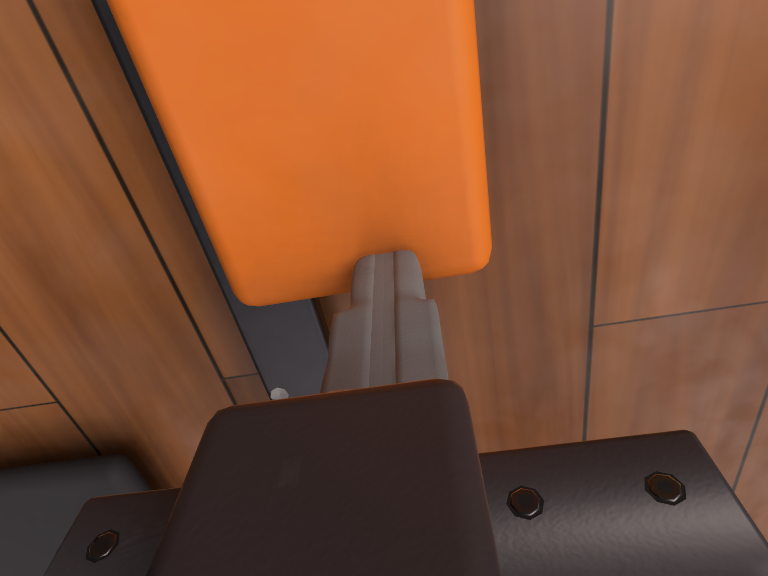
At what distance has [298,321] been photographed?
22.1 cm

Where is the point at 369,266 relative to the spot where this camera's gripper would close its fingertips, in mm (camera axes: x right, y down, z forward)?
(-7, -7, -15)

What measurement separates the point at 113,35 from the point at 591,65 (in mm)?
168

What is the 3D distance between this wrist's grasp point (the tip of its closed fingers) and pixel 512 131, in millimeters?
87

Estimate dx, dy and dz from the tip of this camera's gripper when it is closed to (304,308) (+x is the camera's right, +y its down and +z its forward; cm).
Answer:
(-3.9, 0.9, 5.9)

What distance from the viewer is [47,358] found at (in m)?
0.259

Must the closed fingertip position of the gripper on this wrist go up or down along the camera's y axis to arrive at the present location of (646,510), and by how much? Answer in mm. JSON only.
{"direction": "down", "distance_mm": 28}

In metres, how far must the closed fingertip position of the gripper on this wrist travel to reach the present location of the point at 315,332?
0.078

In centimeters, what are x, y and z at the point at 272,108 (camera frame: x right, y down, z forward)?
(-3.0, -4.8, 12.7)

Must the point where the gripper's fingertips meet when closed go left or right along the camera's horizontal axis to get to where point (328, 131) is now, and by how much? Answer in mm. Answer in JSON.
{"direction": "left", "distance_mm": 18}

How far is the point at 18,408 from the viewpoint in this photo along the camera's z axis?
0.281 metres

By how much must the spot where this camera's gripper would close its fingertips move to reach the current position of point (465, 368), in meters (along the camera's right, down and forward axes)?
(0.042, 0.044, 0.104)

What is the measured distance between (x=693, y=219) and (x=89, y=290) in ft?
0.933

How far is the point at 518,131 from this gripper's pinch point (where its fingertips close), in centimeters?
8.8

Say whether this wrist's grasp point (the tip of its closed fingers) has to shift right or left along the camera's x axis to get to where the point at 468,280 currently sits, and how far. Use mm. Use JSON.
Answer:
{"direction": "right", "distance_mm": 38}

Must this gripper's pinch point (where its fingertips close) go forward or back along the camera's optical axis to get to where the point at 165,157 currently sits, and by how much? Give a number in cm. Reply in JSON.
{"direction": "forward", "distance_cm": 2.1}

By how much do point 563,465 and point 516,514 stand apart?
1.0 centimetres

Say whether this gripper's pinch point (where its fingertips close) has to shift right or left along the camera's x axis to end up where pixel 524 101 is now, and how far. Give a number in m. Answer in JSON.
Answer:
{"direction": "right", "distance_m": 0.052}

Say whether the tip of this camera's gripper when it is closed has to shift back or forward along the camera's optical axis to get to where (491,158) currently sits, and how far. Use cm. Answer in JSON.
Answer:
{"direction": "forward", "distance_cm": 4.0}

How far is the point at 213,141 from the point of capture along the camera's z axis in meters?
0.132
